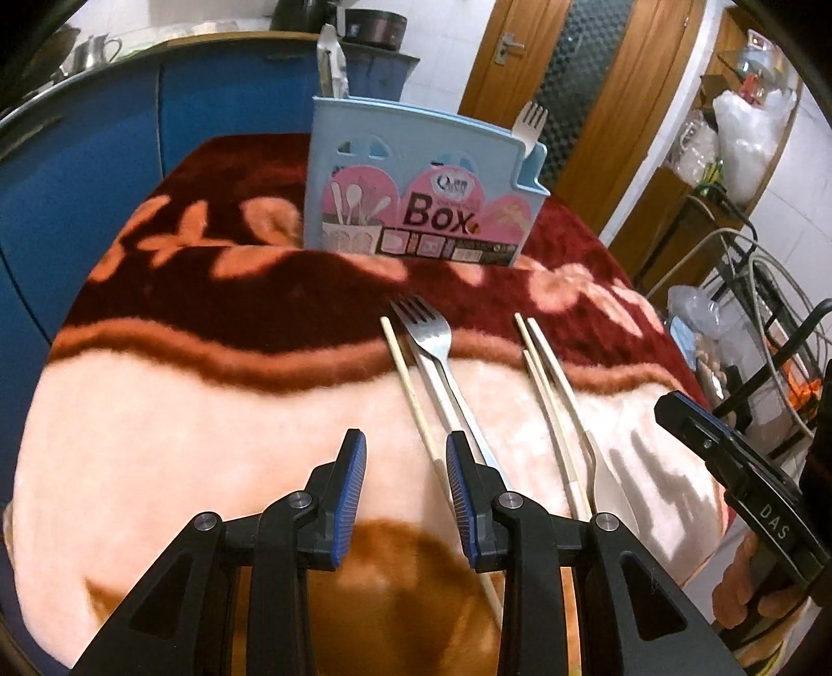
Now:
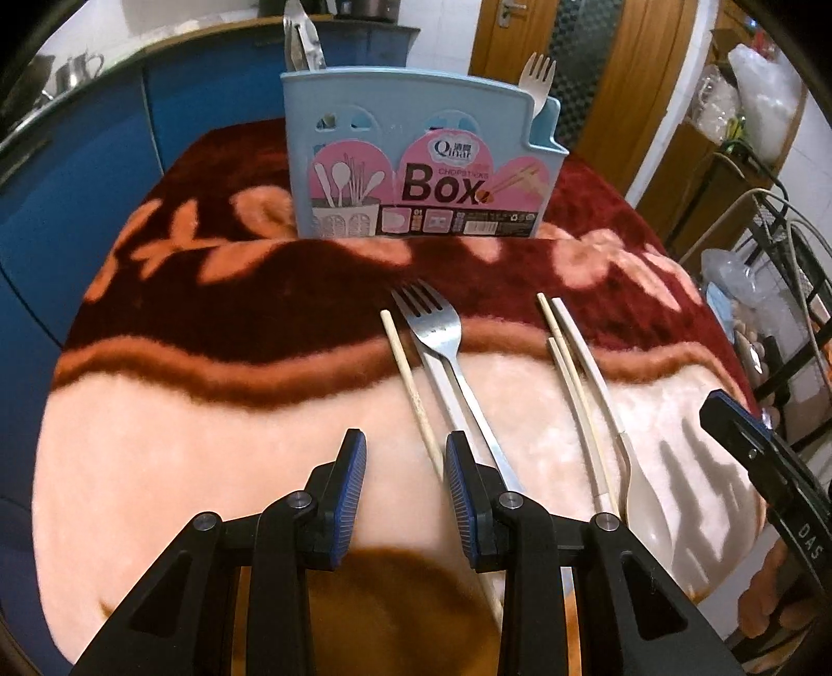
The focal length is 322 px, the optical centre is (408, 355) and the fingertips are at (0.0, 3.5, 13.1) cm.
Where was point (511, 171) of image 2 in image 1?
[499, 207]
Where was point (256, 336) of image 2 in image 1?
[267, 329]
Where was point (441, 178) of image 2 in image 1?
[438, 208]
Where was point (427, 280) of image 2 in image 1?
[421, 295]
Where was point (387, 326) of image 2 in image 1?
[386, 330]
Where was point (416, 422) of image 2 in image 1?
[412, 413]
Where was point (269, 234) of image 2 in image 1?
[275, 242]
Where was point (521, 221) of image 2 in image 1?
[502, 252]
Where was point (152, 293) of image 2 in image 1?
[161, 282]
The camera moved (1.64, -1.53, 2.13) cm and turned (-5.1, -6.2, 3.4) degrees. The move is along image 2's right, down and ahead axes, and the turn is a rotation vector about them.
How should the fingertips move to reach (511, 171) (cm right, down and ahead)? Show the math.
Same point in image 1: (499, 207)
Lens distortion: too large to triangulate
Depth by eye ≈ 17.8 cm
Right of the camera ≈ 6.8 cm
Down from the camera ≈ -12.1 cm
From the fingertips = (right, down, depth) - fingertips = (6.8, -12.1, 17.8) - (0.0, 3.5, 13.1) = (6.8, -15.6, 4.7) cm
Would closing now pinch that exact spot? no
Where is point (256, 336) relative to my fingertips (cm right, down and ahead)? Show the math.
Same point in image 1: (267, 329)
Lens distortion: small
Without the rotation = (267, 329) rotated by (5.1, 6.2, -3.4) degrees = (304, 309)
Disparity in x = 304 - 256 = 48 px
Pixels from centre = 304 - 408 = -104 px
Depth = (focal length * move right - pixels from centre * move ahead) / disparity = (322 * 1.64 - (-104) * 2.13) / 48 = (528.08 - (-221.52)) / 48 = 749.6 / 48 = 15.6 cm
Right of the camera ≈ -8.0 cm
Down from the camera ≈ -1.0 cm
From the fingertips = (right, down, depth) - fingertips = (-8.0, -1.0, 15.6) - (0.0, 3.5, 13.1) = (-8.0, -4.5, 2.5) cm
Would closing now pinch that exact spot? no
